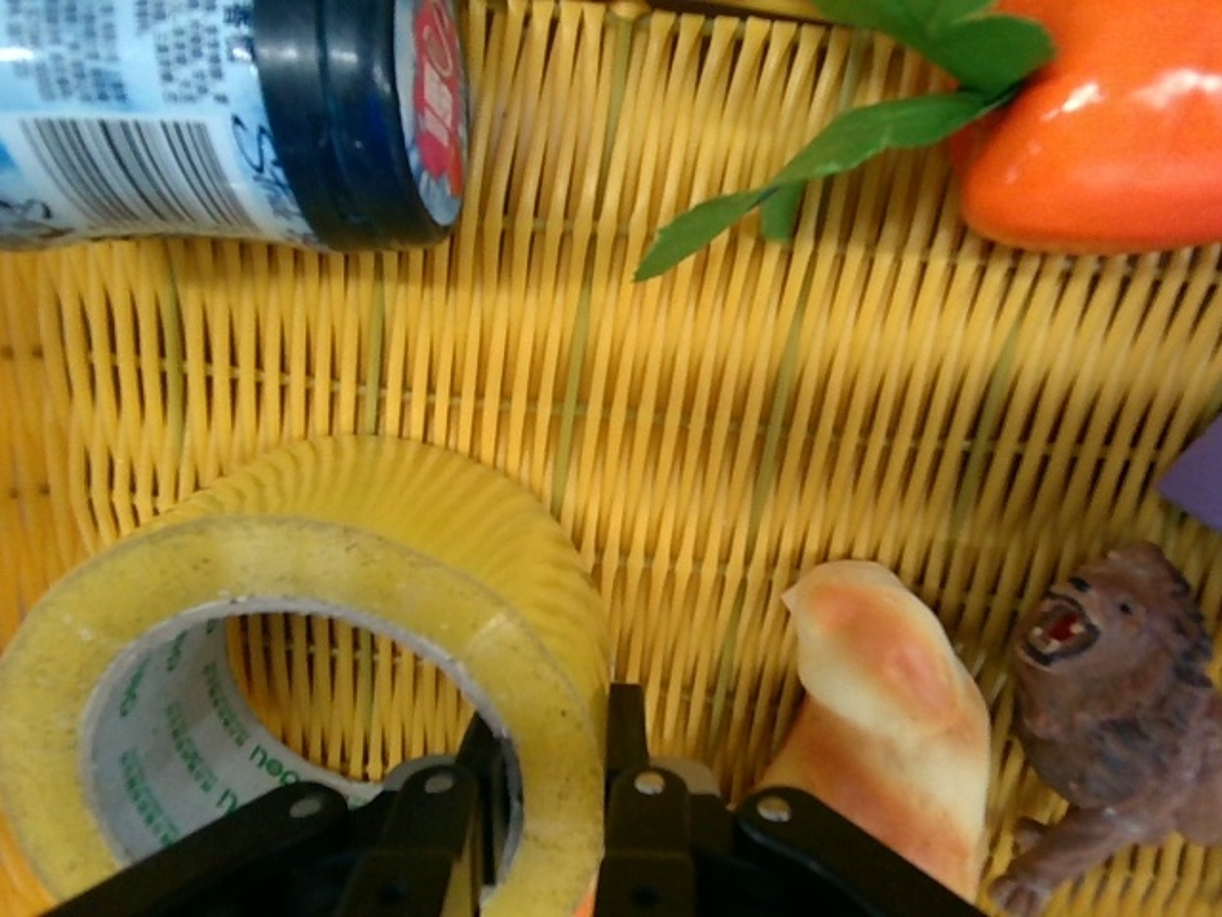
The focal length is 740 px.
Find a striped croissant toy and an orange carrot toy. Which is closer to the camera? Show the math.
Striped croissant toy: pixel (888, 709), depth ≈ 14.9 cm
Orange carrot toy: pixel (1110, 115), depth ≈ 10.6 cm
Comparison: 10.6 < 14.9
Closer to the camera: orange carrot toy
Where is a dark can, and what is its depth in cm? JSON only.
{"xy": [172, 115], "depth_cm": 10.0}
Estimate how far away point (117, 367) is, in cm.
16.6
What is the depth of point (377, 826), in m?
0.114
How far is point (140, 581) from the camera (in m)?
0.116
